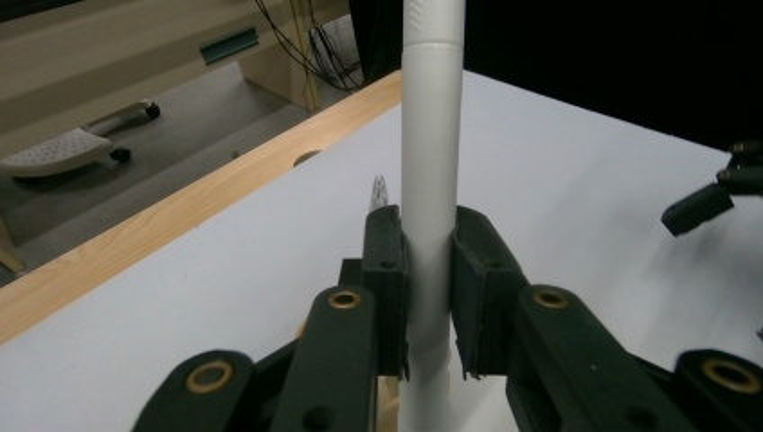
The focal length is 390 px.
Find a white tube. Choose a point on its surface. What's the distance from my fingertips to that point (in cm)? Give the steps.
Where the fingertips would meet: at (415, 242), depth ≈ 11.4 cm
White tube: at (432, 27), depth ≈ 7.9 cm
Ahead = object depth - fingertip depth = 7.9 - 11.4 = -3.5 cm
Right of the fingertips ≈ 0.1 cm
Down from the fingertips ≈ -4.6 cm
Total distance = √(ahead² + right² + down²) = √((-3.5)² + 0.1² + (-4.6)²) = 5.8 cm
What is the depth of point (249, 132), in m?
1.683
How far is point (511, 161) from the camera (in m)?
0.396
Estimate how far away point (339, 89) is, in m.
1.858
